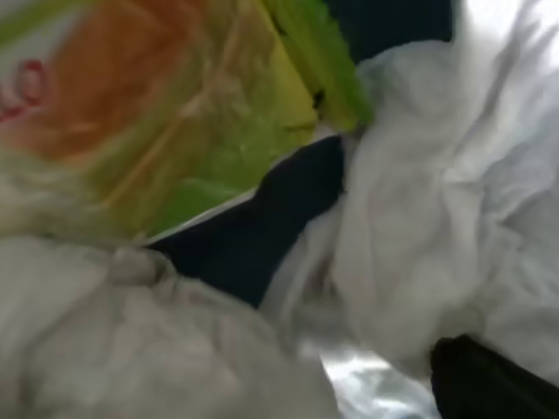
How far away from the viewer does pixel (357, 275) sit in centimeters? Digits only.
9.6
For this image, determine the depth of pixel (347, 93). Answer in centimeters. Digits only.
9.1
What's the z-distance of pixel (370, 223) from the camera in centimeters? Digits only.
9.5
